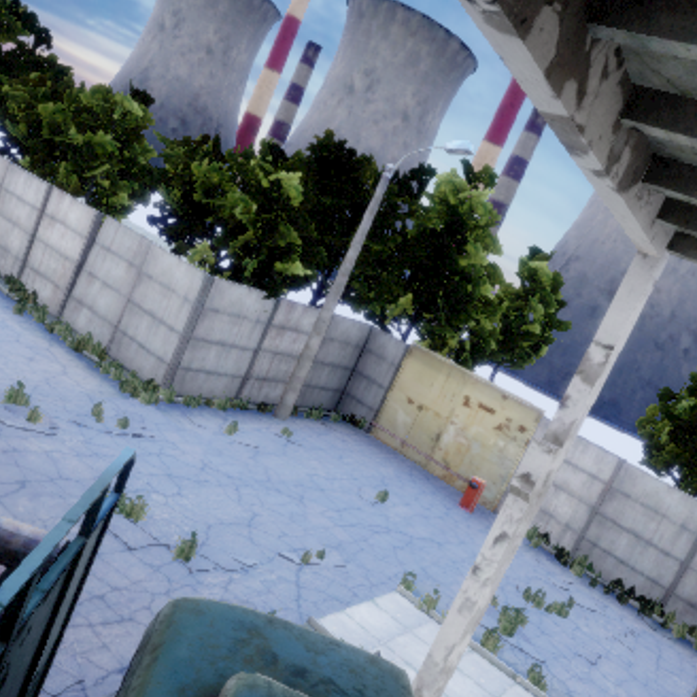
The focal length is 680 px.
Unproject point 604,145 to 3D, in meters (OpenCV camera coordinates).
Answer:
(2.14, -1.67, 5.60)

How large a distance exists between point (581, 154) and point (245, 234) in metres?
16.7

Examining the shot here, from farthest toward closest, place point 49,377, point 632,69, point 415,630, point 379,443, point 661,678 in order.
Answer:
point 379,443, point 49,377, point 661,678, point 415,630, point 632,69

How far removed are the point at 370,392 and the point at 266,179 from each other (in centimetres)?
871

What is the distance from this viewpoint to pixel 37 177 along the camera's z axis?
24.5 metres

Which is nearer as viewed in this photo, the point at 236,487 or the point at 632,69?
the point at 632,69

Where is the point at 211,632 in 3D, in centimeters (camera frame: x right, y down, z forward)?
(-80, 169, 400)

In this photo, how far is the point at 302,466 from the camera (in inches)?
756

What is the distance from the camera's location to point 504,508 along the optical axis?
28.8ft

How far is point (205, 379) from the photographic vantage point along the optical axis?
20994 millimetres

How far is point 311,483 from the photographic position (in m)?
18.2

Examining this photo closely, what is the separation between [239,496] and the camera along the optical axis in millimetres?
15472

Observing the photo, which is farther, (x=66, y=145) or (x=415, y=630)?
(x=66, y=145)

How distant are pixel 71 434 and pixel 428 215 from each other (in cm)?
1622

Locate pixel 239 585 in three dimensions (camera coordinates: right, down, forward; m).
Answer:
(-1.87, 4.17, 11.83)

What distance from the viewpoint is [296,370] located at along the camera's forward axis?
2250 centimetres

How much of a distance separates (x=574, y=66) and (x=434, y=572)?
1330cm

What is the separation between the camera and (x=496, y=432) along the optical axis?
23083 mm

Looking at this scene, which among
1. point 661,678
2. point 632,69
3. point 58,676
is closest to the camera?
point 632,69

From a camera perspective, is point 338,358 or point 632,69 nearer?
point 632,69

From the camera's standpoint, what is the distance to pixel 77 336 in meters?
21.3

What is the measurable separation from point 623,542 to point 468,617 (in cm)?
1349

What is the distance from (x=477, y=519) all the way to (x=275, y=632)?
18033 mm
